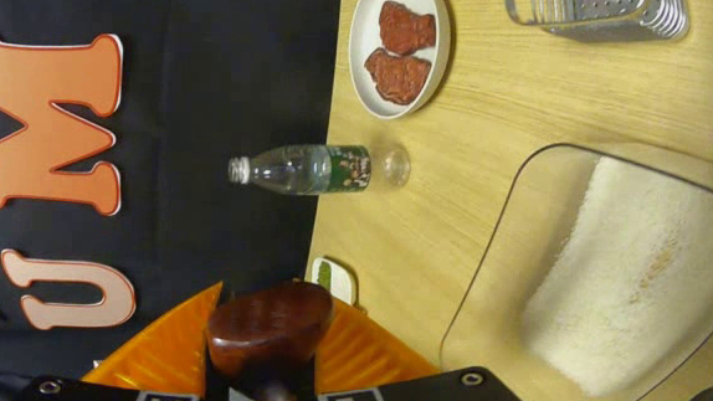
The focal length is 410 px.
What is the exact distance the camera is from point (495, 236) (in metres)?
0.399

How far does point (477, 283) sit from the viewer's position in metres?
0.423

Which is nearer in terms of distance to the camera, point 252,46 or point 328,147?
point 328,147

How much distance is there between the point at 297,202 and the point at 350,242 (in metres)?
0.198

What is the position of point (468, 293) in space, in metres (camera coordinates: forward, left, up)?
(0.436, -0.131, -0.124)

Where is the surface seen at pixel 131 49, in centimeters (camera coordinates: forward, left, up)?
(54.6, 37.5, 28.0)

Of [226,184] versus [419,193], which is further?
[226,184]

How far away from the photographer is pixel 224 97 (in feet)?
2.179

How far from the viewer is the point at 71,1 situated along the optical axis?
0.454 m

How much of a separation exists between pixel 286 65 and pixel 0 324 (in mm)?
1040

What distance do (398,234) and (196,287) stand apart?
21.11 inches

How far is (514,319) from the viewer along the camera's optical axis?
1.215 ft

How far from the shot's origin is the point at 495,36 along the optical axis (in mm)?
348

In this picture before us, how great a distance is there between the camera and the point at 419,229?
20.48 inches

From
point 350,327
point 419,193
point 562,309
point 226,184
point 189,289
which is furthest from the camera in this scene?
point 189,289

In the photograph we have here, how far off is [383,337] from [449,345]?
0.414 meters

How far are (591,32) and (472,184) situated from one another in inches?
9.16

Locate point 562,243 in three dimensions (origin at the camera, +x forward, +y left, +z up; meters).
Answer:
(0.318, -0.182, -0.053)

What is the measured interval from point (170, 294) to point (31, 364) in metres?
0.574

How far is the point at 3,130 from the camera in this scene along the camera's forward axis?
49.8cm

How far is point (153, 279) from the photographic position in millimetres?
799

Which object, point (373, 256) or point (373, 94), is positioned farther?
point (373, 256)

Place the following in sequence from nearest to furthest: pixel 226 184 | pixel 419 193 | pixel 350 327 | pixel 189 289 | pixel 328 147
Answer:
pixel 350 327 < pixel 328 147 < pixel 419 193 < pixel 226 184 < pixel 189 289
